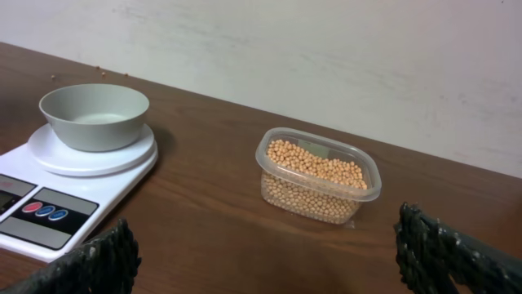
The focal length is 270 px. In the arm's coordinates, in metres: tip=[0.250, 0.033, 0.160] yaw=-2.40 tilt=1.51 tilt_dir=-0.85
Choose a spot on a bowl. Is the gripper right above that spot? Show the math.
Bowl: pixel (93, 111)
Spot straight below the gripper: below the image
Offset right in the image: about -0.220 m
Offset up in the image: about 0.287 m
Image right, in the arm's axes = (cos(yaw), sin(yaw)) = (cos(-2.40), sin(-2.40)) = (-0.737, -0.675)
Image up, in the arm's axes = (-sin(yaw), cos(yaw)) = (0.675, -0.737)
Move = offset right * image right + offset up * image up = -0.220 * (-0.737, -0.675) + 0.287 * (0.675, -0.737) = (0.356, -0.063) m
Goal = tip + move = (0.250, 0.033) + (0.356, -0.063) = (0.606, -0.030) m
Distance to move = sqrt(0.356^2 + (-0.063)^2) = 0.362 m
Lined up (within 0.02 m)? 0.362 >= 0.02, so no
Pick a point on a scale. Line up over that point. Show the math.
Scale: pixel (66, 184)
Spot straight below the gripper: below the image
Offset right in the image: about -0.186 m
Offset up in the image: about 0.165 m
Image right, in the arm's axes = (cos(yaw), sin(yaw)) = (cos(-2.40), sin(-2.40)) = (-0.737, -0.675)
Image up, in the arm's axes = (-sin(yaw), cos(yaw)) = (0.675, -0.737)
Move = offset right * image right + offset up * image up = -0.186 * (-0.737, -0.675) + 0.165 * (0.675, -0.737) = (0.248, 0.004) m
Goal = tip + move = (0.250, 0.033) + (0.248, 0.004) = (0.498, 0.037) m
Distance to move = sqrt(0.248^2 + 0.004^2) = 0.248 m
Lined up to begin with (within 0.02 m)? 0.248 >= 0.02, so no
